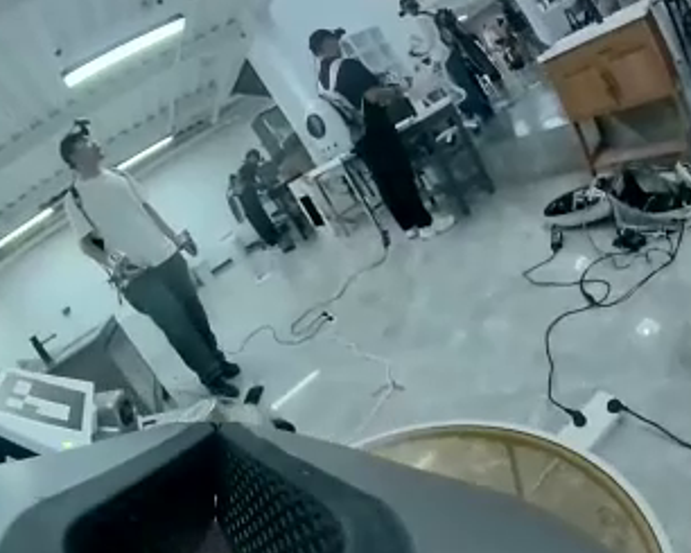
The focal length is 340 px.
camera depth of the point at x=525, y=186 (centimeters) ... 256
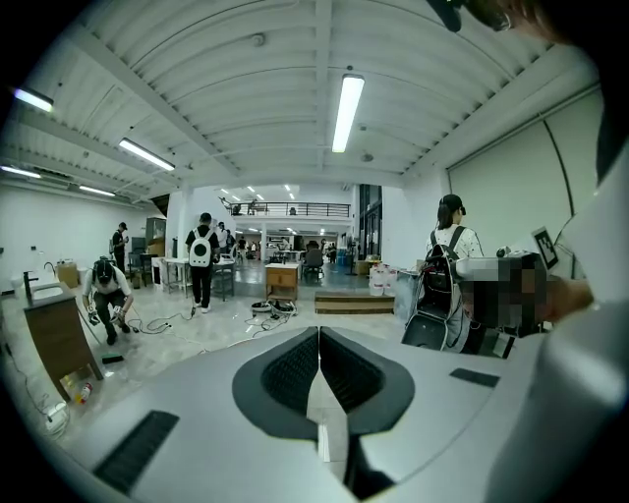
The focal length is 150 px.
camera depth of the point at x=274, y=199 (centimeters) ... 569
